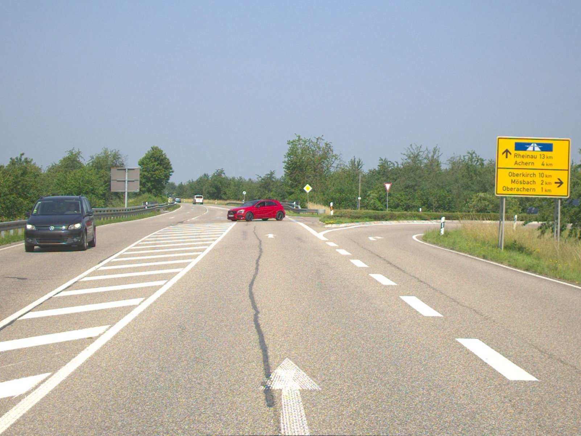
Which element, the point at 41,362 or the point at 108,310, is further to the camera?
the point at 108,310

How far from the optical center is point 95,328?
1509cm

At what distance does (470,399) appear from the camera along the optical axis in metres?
10.0

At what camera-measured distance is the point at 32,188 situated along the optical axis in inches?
2611

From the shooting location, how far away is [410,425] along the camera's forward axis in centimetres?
879

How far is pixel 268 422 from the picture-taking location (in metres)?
8.88

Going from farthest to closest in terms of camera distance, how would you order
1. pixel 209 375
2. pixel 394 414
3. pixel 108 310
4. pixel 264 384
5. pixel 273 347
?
pixel 108 310, pixel 273 347, pixel 209 375, pixel 264 384, pixel 394 414

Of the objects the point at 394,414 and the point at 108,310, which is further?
the point at 108,310

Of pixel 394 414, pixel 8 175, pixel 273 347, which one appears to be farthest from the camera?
pixel 8 175

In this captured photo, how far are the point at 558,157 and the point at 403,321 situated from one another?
22.8m

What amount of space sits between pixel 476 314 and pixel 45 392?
932 cm

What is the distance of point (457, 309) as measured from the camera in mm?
18873

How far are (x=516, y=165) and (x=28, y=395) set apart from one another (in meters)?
29.9

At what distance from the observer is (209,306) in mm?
18504

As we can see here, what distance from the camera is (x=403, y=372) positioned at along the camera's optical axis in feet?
38.3

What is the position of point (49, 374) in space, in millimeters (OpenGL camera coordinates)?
(-2169, -1393, -11198)

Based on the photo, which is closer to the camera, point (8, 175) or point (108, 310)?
point (108, 310)

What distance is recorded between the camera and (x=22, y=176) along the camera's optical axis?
67266 mm

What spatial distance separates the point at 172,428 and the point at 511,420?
8.19ft

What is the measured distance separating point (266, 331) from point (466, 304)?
18.6 feet

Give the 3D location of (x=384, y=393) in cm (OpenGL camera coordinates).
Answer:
(77, -144, -1029)

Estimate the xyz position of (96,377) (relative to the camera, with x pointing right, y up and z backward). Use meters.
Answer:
(-1.70, -1.39, -10.93)

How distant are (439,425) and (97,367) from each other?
4007mm
